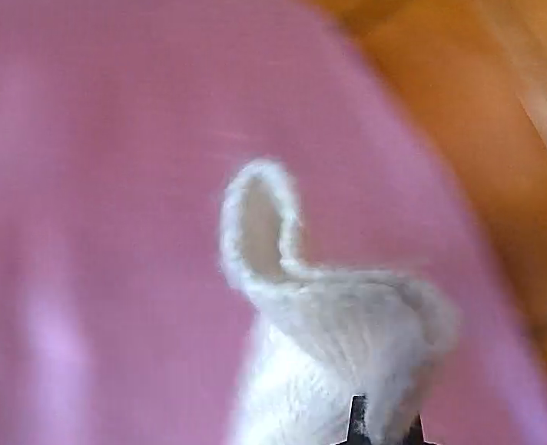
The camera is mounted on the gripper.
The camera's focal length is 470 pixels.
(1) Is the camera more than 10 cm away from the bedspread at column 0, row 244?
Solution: Yes
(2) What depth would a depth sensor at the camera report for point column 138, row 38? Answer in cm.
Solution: 21.9
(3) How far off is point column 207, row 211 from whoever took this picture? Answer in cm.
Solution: 21.2
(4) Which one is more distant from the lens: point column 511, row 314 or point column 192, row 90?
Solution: point column 511, row 314
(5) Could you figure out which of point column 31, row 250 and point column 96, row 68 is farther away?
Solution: point column 96, row 68
